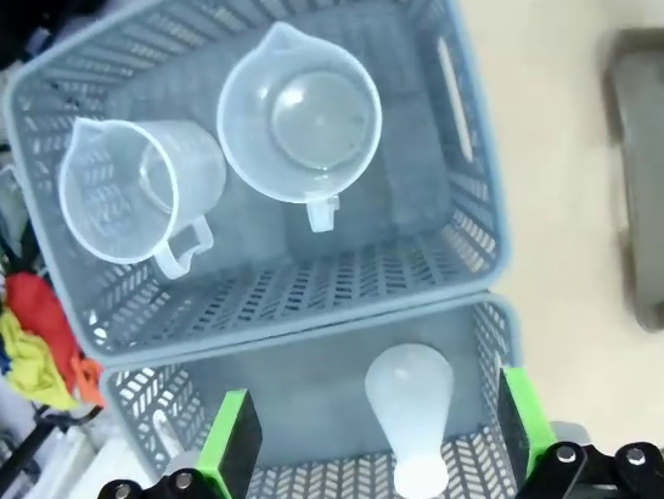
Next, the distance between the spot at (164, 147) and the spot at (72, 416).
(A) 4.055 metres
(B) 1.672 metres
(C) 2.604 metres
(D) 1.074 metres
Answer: B
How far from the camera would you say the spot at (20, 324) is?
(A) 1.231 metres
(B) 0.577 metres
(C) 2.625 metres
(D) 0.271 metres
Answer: A
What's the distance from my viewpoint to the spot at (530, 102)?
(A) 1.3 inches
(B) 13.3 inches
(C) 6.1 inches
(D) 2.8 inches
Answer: B
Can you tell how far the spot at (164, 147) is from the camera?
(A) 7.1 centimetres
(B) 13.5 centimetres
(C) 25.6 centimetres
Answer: C
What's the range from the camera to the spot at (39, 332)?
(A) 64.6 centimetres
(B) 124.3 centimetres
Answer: B
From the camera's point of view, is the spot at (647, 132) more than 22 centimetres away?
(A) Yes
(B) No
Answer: A
